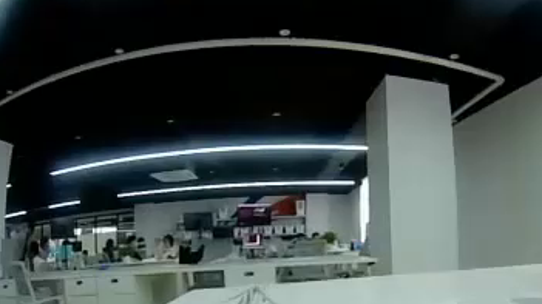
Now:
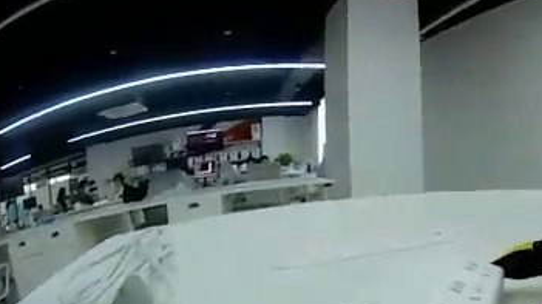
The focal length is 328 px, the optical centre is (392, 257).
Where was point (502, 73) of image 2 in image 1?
[527, 152]
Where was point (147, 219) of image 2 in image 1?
[198, 282]
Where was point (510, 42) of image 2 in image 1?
[532, 121]
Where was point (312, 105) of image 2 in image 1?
[354, 185]
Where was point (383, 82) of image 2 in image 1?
[420, 167]
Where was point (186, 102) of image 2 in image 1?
[234, 174]
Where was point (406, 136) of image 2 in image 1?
[442, 217]
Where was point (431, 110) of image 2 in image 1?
[465, 190]
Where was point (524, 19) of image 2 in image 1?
out of view
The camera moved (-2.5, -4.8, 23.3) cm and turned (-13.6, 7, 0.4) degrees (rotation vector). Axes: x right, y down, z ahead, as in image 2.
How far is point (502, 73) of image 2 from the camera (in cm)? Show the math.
In image 1: (527, 152)
Lens distortion: too large to triangulate
Depth ≈ 263.7 cm
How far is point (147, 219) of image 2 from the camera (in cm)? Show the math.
In image 1: (198, 282)
Lens distortion: too large to triangulate
Depth ≈ 211.0 cm
